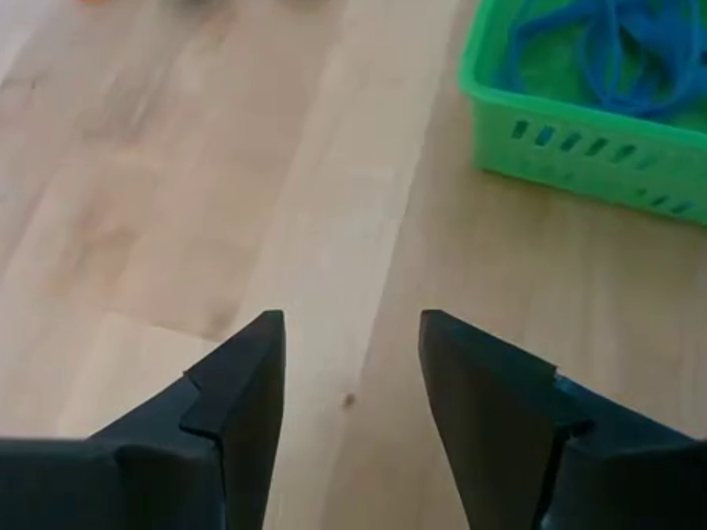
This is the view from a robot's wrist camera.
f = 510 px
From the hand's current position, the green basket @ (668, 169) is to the right.
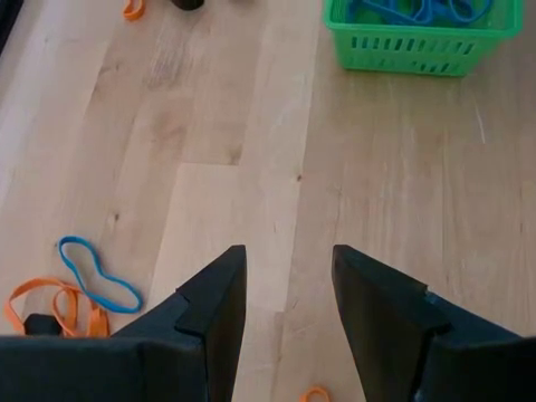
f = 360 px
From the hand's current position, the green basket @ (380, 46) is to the right.
